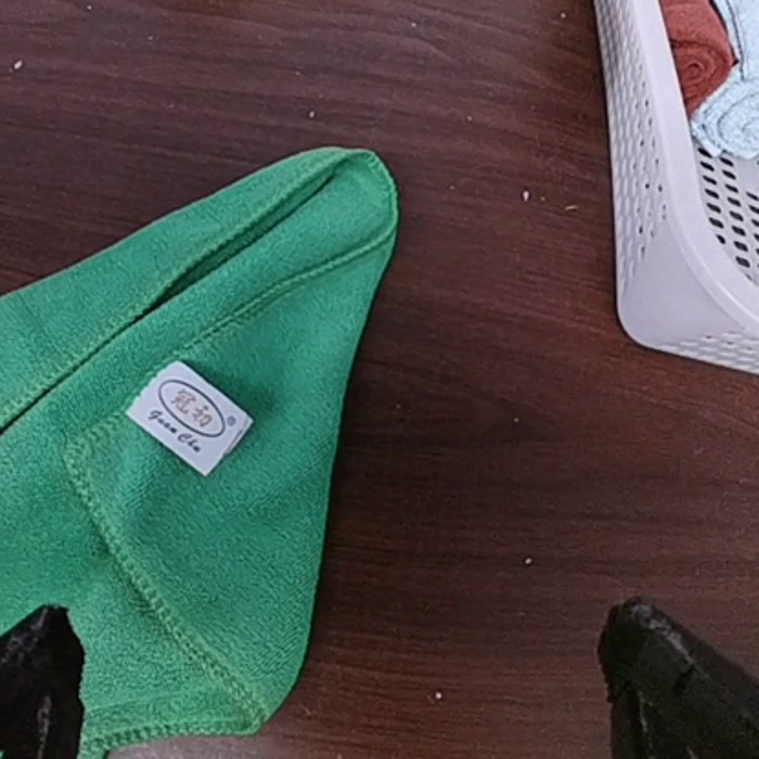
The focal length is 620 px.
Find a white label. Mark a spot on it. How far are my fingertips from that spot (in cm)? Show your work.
Where the fingertips would meet: at (344, 647), depth ≈ 9.2 cm
White label: at (181, 410), depth ≈ 19.0 cm
Ahead = object depth − fingertip depth = 19.0 − 9.2 = 9.8 cm
Right of the fingertips ≈ -5.0 cm
Down from the fingertips ≈ -2.5 cm
Total distance = √(ahead² + right² + down²) = √(9.8² + (-5.0)² + (-2.5)²) = 11.3 cm
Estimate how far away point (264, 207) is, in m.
0.22
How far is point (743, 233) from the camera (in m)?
0.28
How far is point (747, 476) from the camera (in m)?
0.23
